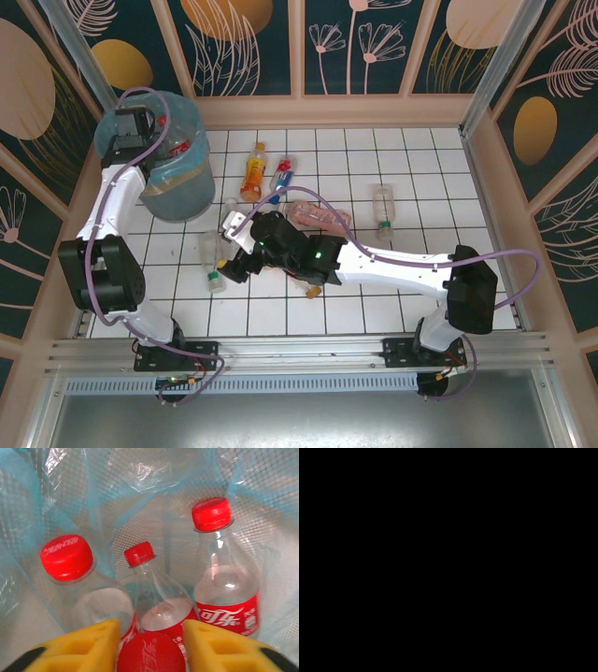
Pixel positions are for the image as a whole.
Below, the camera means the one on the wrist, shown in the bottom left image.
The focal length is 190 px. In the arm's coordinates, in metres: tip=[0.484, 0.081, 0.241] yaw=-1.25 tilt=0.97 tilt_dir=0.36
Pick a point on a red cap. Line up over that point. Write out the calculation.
Red cap: at (150, 658)
Going straight down, the gripper lands at: (151, 628)
Error right in the picture: about 0.000 m
Error up in the picture: about -0.014 m
Picture right, in the arm's axes = (cos(yaw), sin(yaw)) = (cos(-1.25), sin(-1.25)) = (0.315, -0.949)
Picture up, in the arm's axes = (-sin(yaw), cos(yaw)) = (0.949, 0.315)
Move = error right * picture right + error up * picture up = 0.000 * (0.315, -0.949) + (-0.014) * (0.949, 0.315) = (-0.013, -0.004) m
New position = tip + move = (0.484, 0.081) + (-0.013, -0.004) = (0.471, 0.077) m
Distance to move = sqrt((-0.013)^2 + (-0.004)^2) = 0.014 m
Lined up before moving (within 0.02 m)? 0.014 < 0.02, so yes
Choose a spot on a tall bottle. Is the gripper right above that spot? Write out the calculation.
Tall bottle: at (229, 597)
Going straight down, the gripper lands at: (151, 628)
Error right in the picture: about 0.063 m
Error up in the picture: about 0.034 m
Picture right, in the arm's axes = (cos(yaw), sin(yaw)) = (cos(-1.25), sin(-1.25)) = (0.315, -0.949)
Picture up, in the arm's axes = (-sin(yaw), cos(yaw)) = (0.949, 0.315)
Move = error right * picture right + error up * picture up = 0.063 * (0.315, -0.949) + 0.034 * (0.949, 0.315) = (0.052, -0.049) m
New position = tip + move = (0.484, 0.081) + (0.052, -0.049) = (0.536, 0.032) m
Distance to move = sqrt(0.052^2 + (-0.049)^2) = 0.071 m
Lined up (within 0.02 m)? 0.071 >= 0.02, so no
